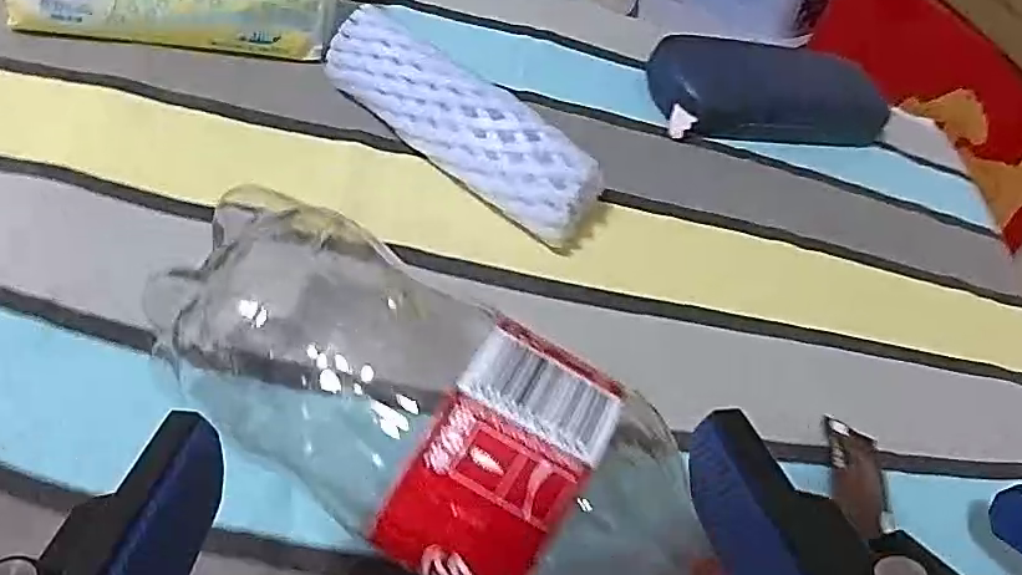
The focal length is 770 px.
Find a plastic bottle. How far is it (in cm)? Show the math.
Pixel: (321, 357)
Endpoints: (393, 557), (529, 330)
Size in the image = sqrt((529 - 393)^2 + (557 - 330)^2) = 265 px
Actual size: about 5.3 cm
Distance from the camera = focal length * actual size / size in the image = 770 * 5.3 / 265 = 15.4 cm
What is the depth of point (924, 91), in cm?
80.2
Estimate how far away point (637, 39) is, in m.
0.371
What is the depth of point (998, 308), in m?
0.302
